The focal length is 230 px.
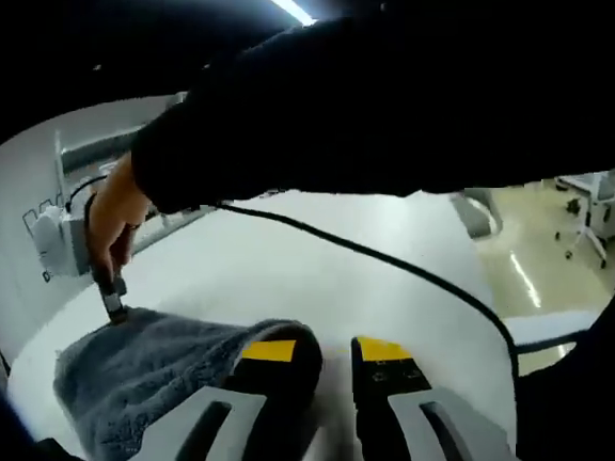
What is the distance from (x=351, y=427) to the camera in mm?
85

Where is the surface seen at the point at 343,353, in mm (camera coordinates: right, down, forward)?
(24, 87, 141)

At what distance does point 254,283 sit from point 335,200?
38.2 centimetres

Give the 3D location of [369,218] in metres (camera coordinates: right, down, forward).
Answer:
(0.110, -0.022, 0.390)

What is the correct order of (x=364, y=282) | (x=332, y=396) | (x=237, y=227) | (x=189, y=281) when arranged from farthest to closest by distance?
(x=237, y=227) > (x=189, y=281) > (x=364, y=282) > (x=332, y=396)

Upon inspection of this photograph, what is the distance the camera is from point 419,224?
303 millimetres

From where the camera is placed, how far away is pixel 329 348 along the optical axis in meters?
0.150

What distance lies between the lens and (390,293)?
0.613 feet

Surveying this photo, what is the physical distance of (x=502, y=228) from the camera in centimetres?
64.9

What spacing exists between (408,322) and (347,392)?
0.070 m

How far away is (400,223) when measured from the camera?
328mm

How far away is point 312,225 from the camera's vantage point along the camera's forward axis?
17.56 inches

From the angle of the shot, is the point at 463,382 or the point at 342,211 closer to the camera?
the point at 463,382

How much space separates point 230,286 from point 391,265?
0.697ft

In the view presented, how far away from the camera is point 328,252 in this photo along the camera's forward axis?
30.8cm

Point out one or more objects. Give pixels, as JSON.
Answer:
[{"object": "towel", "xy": [150, 374]}, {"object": "black cable", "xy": [407, 267]}]

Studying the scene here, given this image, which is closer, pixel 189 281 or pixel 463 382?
pixel 463 382

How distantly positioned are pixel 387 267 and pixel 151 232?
2.694 metres
